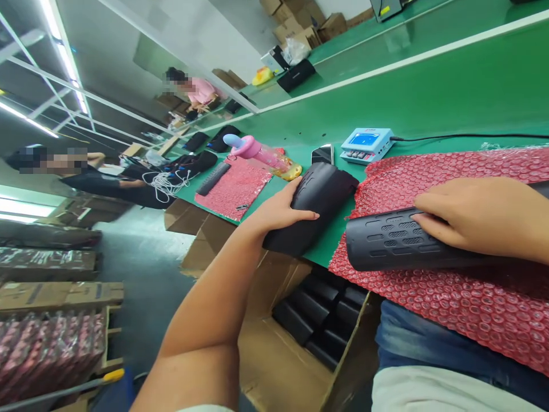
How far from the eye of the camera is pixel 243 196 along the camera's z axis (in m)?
0.75

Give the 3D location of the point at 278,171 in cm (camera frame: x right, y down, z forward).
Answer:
(1.2, -12.6, 54.3)

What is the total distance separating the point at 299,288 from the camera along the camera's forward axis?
89.9cm

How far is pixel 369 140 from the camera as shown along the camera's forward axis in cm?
33.5

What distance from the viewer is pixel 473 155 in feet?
0.62

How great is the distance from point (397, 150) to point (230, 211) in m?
0.61

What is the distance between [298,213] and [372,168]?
193mm

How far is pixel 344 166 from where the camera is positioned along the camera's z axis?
421 mm

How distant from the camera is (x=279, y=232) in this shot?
0.34m

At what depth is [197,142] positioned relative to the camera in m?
2.04

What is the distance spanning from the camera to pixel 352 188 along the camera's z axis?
1.076 ft

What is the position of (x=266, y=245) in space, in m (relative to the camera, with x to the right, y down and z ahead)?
(-0.011, 0.089, 0.348)

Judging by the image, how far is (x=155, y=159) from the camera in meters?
2.42

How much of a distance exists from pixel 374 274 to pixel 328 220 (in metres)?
0.15

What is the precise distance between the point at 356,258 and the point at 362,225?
0.05 metres

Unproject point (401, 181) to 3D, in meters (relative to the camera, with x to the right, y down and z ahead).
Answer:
(0.221, -0.061, 0.277)

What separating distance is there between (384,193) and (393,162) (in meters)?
0.09

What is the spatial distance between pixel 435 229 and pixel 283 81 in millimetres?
1363
